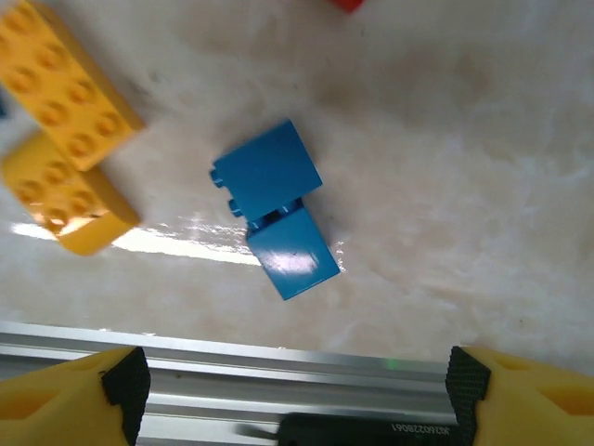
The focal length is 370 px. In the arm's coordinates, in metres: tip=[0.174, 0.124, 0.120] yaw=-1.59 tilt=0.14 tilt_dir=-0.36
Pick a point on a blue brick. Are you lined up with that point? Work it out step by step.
Blue brick: pixel (269, 171)
Going straight down, the gripper lands at: (289, 247)
Error right in the picture ≈ -0.008 m
Error up in the picture ≈ 0.036 m
Picture right, in the arm's axes = (cos(yaw), sin(yaw)) = (cos(-1.59), sin(-1.59)) = (-0.019, -1.000)
Picture up, in the arm's axes = (-sin(yaw), cos(yaw)) = (1.000, -0.019)
Move = error right · picture right + error up · picture up = -0.008 · (-0.019, -1.000) + 0.036 · (1.000, -0.019) = (0.036, 0.007) m
New position = tip + move = (0.174, 0.124) + (0.036, 0.007) = (0.210, 0.131) m
Distance to move = √(0.036² + 0.007²) = 0.037 m
Lined up (within 0.02 m)? 0.037 ≥ 0.02, so no
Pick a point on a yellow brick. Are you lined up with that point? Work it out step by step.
Yellow brick: pixel (46, 69)
Going straight down, the gripper lands at: (289, 247)
Error right in the picture ≈ -0.100 m
Error up in the picture ≈ 0.078 m
Picture right, in the arm's axes = (cos(yaw), sin(yaw)) = (cos(-1.59), sin(-1.59)) = (-0.019, -1.000)
Picture up, in the arm's axes = (-sin(yaw), cos(yaw)) = (1.000, -0.019)
Move = error right · picture right + error up · picture up = -0.100 · (-0.019, -1.000) + 0.078 · (1.000, -0.019) = (0.080, 0.099) m
New position = tip + move = (0.174, 0.124) + (0.080, 0.099) = (0.254, 0.223) m
Distance to move = √(0.080² + 0.099²) = 0.127 m
Lined up (within 0.02 m)? 0.127 ≥ 0.02, so no
